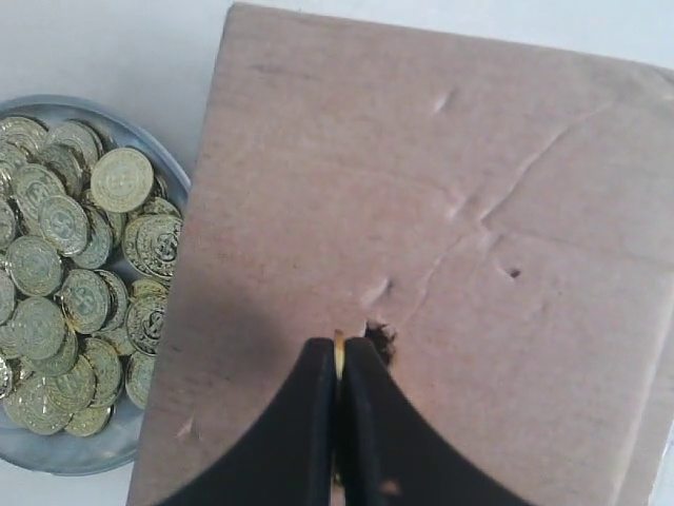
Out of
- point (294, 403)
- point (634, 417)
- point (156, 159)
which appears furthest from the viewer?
point (156, 159)

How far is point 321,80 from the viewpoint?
144 mm

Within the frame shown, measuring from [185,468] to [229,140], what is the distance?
9.9 cm

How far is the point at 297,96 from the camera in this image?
14.5cm

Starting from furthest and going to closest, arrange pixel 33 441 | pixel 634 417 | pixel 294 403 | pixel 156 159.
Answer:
pixel 33 441
pixel 156 159
pixel 634 417
pixel 294 403

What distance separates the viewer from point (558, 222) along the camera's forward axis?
131 mm

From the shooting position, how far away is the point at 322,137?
14.4 cm

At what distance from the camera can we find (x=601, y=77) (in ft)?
0.417

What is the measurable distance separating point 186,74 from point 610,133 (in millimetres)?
213

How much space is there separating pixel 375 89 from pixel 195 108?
0.158 m

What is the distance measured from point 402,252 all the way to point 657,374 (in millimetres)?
68

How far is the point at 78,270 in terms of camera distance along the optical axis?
28.3cm

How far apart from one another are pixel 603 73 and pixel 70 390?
0.291m

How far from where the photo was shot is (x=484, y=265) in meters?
0.135

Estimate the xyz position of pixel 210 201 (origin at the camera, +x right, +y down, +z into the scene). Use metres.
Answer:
(-0.037, -0.009, 0.153)

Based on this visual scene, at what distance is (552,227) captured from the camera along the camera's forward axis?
0.430ft

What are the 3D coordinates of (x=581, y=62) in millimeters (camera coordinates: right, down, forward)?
(60, -41, 128)

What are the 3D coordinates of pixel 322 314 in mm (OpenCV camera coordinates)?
(-4, 23, 146)

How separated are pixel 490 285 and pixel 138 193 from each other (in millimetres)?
195

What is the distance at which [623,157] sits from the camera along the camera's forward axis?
0.127 meters

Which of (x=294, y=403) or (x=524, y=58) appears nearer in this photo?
(x=294, y=403)

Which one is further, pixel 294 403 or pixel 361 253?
pixel 361 253

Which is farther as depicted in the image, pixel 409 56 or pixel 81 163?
pixel 81 163
